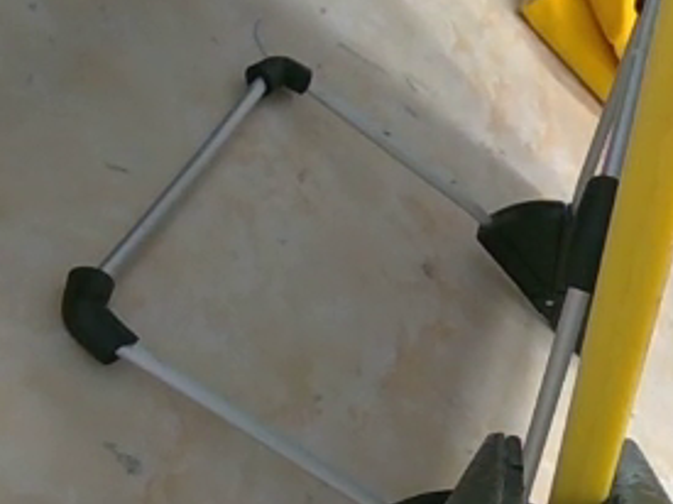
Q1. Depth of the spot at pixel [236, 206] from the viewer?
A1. Roughly 34.0 cm.

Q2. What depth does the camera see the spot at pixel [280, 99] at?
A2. It's 38.8 cm away.

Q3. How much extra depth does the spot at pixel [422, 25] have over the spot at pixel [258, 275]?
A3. Close to 16.5 cm.

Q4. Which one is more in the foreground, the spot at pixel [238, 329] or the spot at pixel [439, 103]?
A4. The spot at pixel [238, 329], I think.

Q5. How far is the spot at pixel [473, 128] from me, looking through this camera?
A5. 46.9 cm, roughly.

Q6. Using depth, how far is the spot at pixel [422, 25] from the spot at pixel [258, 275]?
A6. 20.8 cm

